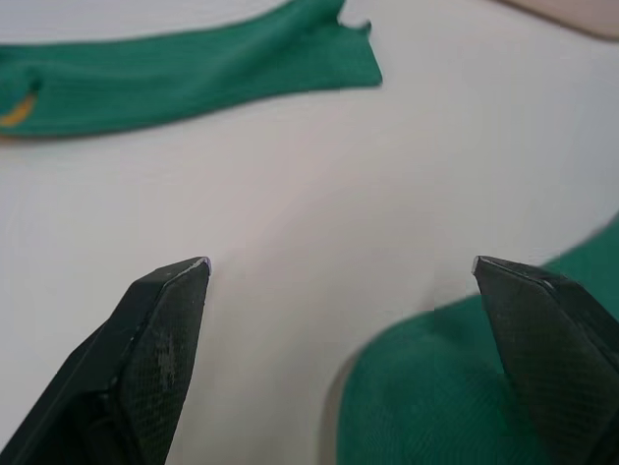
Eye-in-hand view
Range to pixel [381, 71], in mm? 206
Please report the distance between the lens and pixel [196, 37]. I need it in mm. 197
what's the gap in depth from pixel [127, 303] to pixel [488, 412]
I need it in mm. 24
